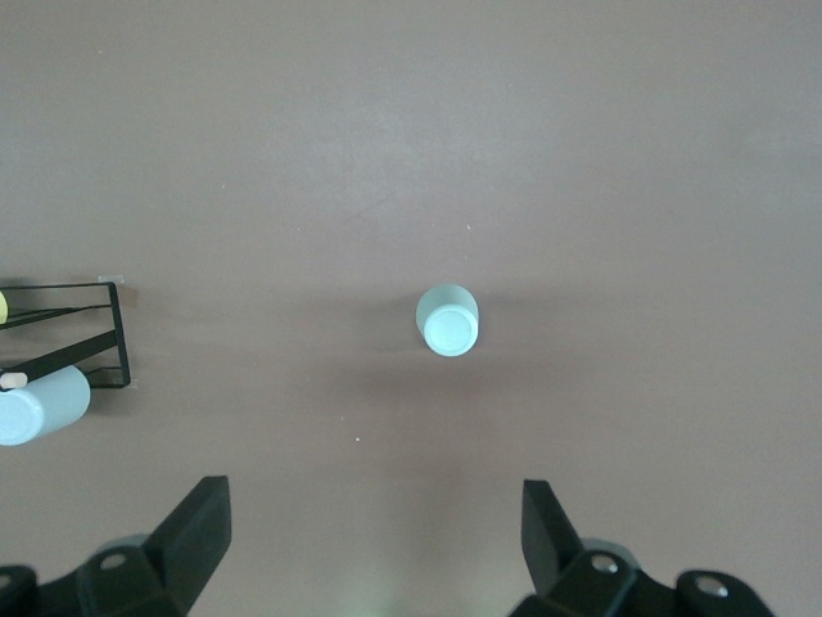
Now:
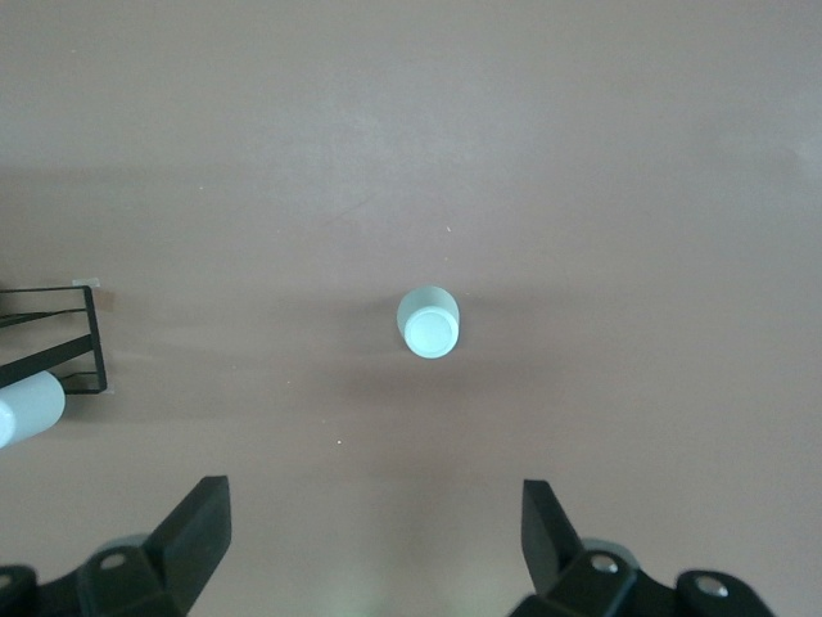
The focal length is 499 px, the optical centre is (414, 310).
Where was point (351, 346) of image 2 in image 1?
[370, 344]
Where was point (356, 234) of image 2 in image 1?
[376, 232]
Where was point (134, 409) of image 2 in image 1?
[156, 404]
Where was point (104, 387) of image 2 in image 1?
[128, 382]
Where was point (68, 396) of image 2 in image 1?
[93, 390]
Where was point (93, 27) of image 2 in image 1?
[119, 28]
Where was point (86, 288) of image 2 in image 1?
[111, 284]
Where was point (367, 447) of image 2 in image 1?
[386, 445]
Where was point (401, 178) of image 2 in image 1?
[421, 175]
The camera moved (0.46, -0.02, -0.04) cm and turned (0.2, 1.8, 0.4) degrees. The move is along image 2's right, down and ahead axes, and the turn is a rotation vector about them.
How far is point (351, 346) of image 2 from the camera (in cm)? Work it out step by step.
Match in image 1: (370, 344)
Lens distortion: small
Without the rotation = (370, 344) rotated by (-0.2, -1.8, -0.4) degrees = (354, 346)
Shift in x = 354 − 351 = 3 px, too small to triangulate
Depth ≈ 60.5 cm
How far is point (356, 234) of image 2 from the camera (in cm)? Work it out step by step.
Match in image 1: (376, 232)
Lens distortion: small
Without the rotation = (376, 232) rotated by (-0.2, -1.8, -0.4) degrees = (360, 234)
Shift in x = 360 − 356 = 4 px, too small to triangulate
Depth ≈ 57.8 cm
